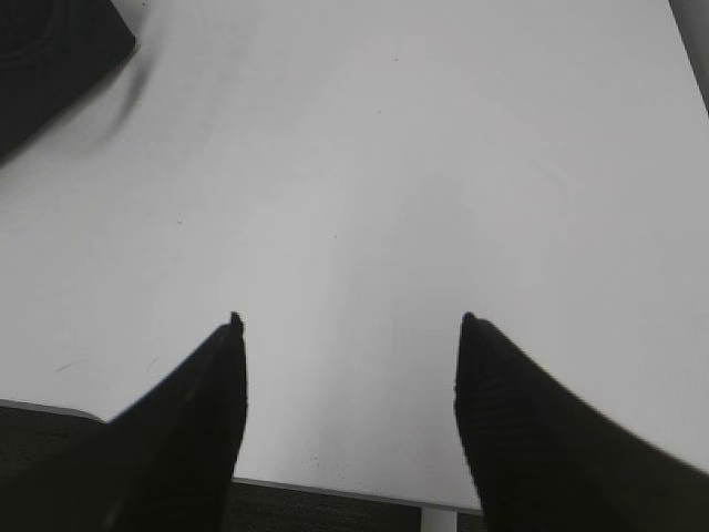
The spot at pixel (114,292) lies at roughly 368mm from the camera.
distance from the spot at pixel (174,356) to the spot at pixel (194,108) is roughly 224mm
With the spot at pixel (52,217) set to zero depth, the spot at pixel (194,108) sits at 68mm.
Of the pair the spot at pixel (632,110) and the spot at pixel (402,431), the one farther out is the spot at pixel (632,110).
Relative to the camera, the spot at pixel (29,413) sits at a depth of 336mm.
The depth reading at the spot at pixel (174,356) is 346mm.
